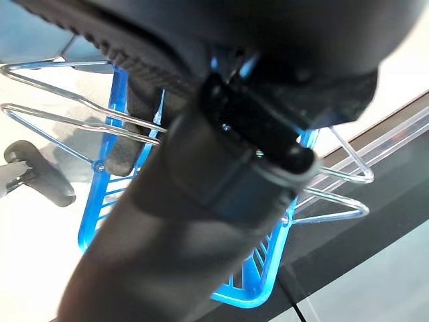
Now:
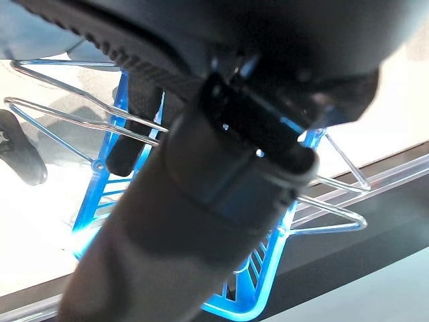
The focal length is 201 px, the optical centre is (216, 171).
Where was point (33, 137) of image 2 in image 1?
[51, 158]
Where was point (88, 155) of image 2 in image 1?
hidden
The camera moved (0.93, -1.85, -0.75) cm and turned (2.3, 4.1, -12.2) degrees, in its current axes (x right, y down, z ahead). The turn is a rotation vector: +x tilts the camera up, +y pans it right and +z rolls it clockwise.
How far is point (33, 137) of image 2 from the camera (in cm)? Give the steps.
In image 1: (51, 158)
Lens distortion: small
With the camera's turn undone = (51, 158) rotated by (-2.3, -4.1, 12.2) degrees = (33, 127)
Disparity in y = 127 - 137 = -10 px
Pixels from centre = 127 - 171 = -44 px
Depth = (focal length × move down - pixels from centre × move ahead) / disparity = (201 × (-1.85) - (-44) × (-0.75)) / (-10) = (-371.85 - 33) / (-10) = -404.85 / (-10) = 40.5 cm
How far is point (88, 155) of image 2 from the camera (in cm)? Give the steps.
In image 1: hidden, so can't triangulate
Depth by eye ≈ 43.9 cm
